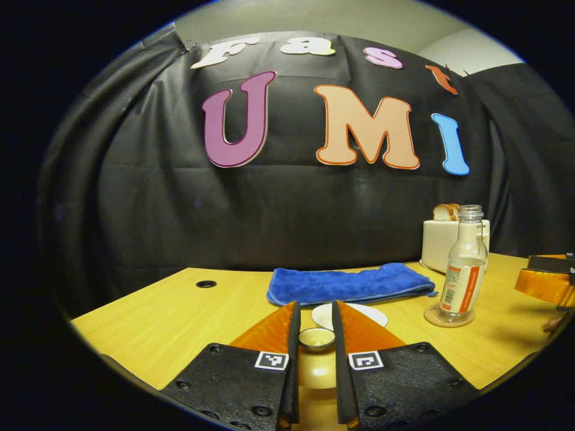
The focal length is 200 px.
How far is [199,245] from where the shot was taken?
539mm

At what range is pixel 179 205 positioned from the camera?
20.90 inches

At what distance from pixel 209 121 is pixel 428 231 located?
0.788 metres

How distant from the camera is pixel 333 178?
500 mm

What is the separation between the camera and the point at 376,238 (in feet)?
1.679

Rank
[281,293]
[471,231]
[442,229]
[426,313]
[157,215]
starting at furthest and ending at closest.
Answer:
[157,215]
[442,229]
[281,293]
[426,313]
[471,231]

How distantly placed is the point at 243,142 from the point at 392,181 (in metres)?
0.435

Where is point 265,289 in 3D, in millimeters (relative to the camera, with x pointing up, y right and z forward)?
(-191, -55, 409)

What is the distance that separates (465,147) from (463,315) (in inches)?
28.32

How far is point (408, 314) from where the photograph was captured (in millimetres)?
227

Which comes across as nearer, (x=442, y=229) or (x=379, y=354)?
(x=379, y=354)

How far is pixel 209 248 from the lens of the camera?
1.768 ft

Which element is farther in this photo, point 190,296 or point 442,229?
point 442,229

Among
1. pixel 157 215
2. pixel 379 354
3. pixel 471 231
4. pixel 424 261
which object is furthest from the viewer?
pixel 157 215

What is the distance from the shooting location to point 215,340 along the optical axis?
0.195 m

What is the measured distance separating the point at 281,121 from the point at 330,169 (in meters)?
0.214

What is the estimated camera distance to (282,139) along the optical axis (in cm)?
49.9

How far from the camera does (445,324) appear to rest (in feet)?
0.526

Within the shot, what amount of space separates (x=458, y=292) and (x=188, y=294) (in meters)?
0.497

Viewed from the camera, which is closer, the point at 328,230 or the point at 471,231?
the point at 471,231

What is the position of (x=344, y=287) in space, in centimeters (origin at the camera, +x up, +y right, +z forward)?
(-14.9, 9.9, 31.4)

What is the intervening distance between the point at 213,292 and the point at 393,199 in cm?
55.3

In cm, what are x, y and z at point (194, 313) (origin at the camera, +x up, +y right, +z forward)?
(-19.0, -17.0, 26.7)
